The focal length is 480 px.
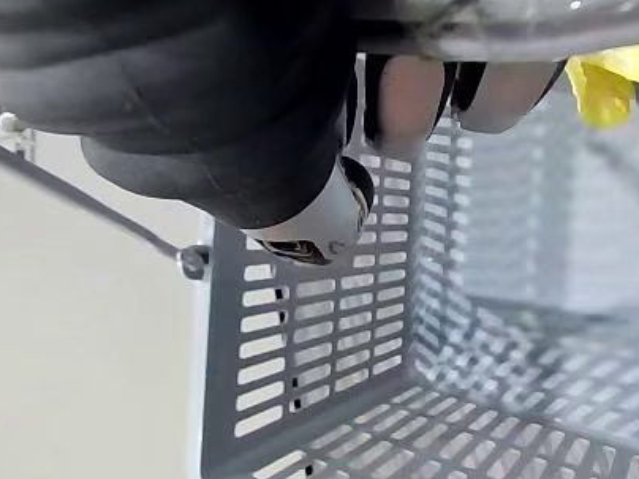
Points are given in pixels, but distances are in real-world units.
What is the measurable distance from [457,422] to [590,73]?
22.0 cm

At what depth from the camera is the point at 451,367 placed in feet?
1.154

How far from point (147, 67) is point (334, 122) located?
0.032 meters

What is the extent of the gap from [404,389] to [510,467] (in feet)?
0.295

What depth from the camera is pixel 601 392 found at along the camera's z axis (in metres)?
0.297

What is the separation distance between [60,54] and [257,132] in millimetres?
26

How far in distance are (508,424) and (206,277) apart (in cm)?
20.7

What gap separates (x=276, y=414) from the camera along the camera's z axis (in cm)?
30.6

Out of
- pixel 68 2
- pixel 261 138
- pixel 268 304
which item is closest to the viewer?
pixel 68 2

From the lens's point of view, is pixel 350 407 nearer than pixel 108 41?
No

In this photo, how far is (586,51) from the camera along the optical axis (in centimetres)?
6.2

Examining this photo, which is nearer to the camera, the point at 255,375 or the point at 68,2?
the point at 68,2

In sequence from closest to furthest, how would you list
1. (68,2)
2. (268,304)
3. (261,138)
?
(68,2) < (261,138) < (268,304)

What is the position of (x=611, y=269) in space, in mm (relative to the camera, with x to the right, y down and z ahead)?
(177, 18, 297)

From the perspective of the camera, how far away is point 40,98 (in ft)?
0.189

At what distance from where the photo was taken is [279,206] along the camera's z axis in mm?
86

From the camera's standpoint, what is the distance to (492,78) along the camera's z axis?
85 millimetres

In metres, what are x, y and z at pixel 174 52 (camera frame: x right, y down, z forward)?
(-0.016, -0.021, 0.053)

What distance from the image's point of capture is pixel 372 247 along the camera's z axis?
0.341 meters

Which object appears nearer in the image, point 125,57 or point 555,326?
point 125,57

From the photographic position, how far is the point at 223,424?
27.9 centimetres

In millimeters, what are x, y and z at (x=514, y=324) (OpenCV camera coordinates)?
(131, 57, 330)
